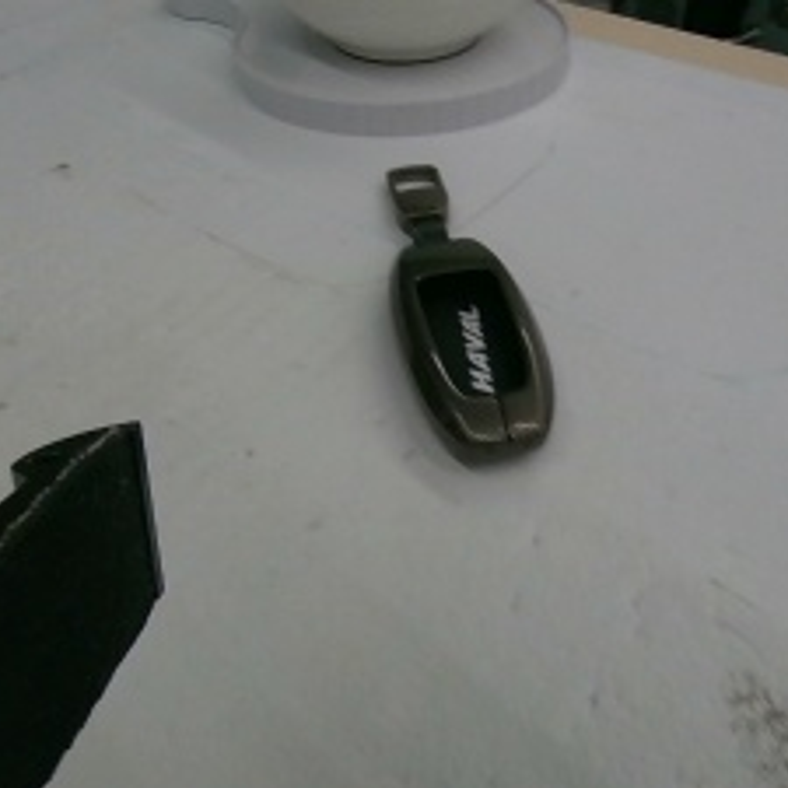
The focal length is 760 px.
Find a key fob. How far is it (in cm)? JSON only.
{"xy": [464, 316], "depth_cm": 22.6}
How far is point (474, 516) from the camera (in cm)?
19.5
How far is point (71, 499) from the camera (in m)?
0.08
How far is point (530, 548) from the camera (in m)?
0.19
